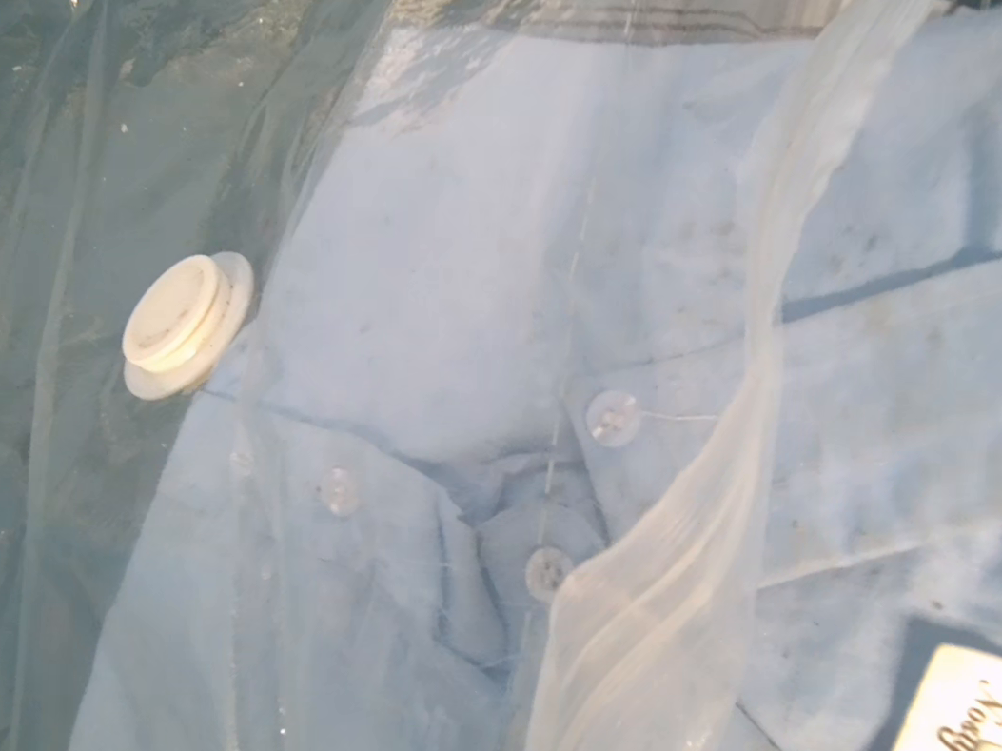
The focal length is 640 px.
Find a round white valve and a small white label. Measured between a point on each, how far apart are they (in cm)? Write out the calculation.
Round white valve: at (184, 324), depth: about 22.3 cm
Small white label: at (977, 701), depth: about 11.6 cm
Difference in the image plane: about 21.6 cm
Depth difference = 22.3 - 11.6 = 10.7 cm
Straight-line distance = sqrt(difference in the image plane^2 + depth difference^2) = sqrt(21.6^2 + 10.7^2) = 24.1 cm
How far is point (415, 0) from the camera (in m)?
0.248
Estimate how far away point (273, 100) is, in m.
0.249
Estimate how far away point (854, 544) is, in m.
0.127
